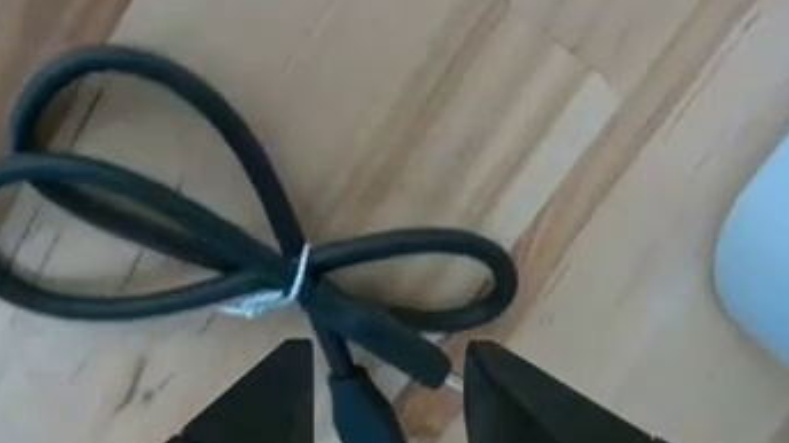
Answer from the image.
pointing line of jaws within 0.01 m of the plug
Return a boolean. false
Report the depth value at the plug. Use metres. 0.152 m
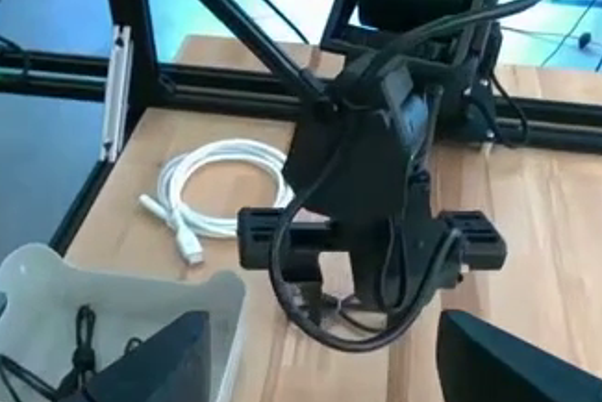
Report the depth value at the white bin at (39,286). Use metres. 0.505 m
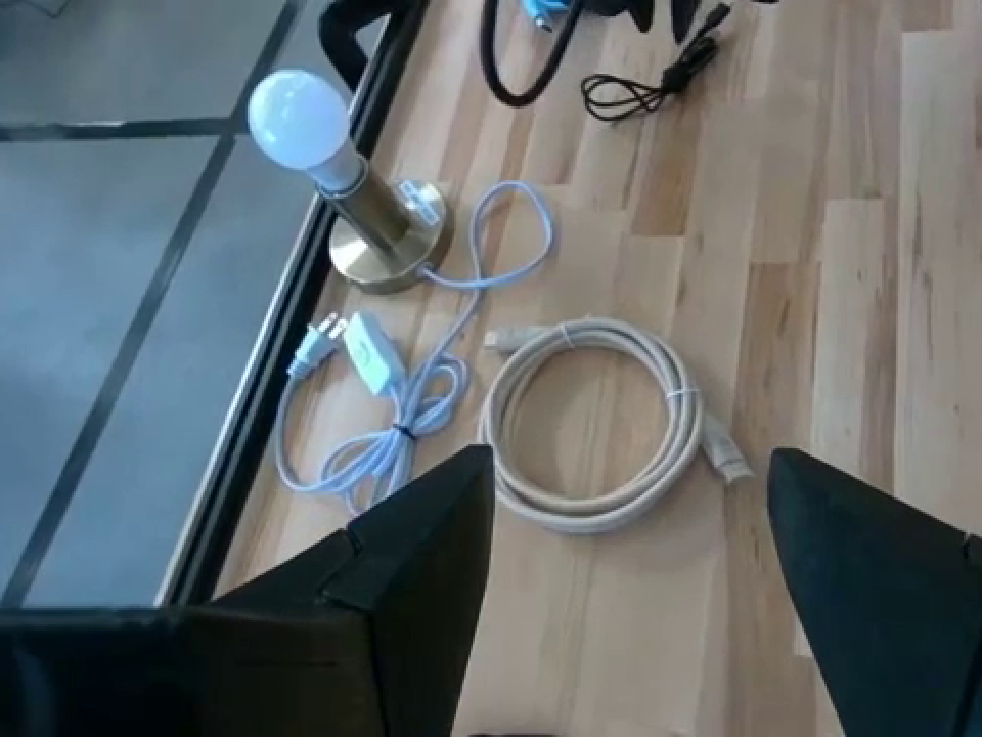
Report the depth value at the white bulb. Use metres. 0.392 m
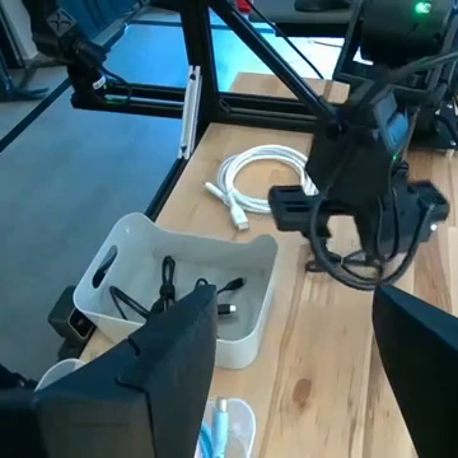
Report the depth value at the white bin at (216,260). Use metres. 0.522 m
